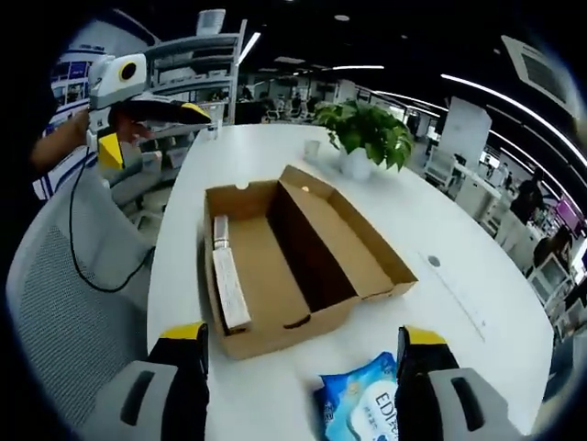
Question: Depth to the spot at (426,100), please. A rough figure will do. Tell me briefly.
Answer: Approximately 3.69m.

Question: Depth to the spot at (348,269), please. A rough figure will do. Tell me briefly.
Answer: Approximately 0.24m.

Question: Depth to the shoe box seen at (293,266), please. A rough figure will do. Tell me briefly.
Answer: Approximately 0.33m.

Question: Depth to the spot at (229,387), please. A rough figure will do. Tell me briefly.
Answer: Approximately 0.17m.

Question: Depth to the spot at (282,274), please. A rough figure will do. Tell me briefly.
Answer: Approximately 0.32m.

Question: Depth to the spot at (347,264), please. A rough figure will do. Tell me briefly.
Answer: Approximately 0.25m.

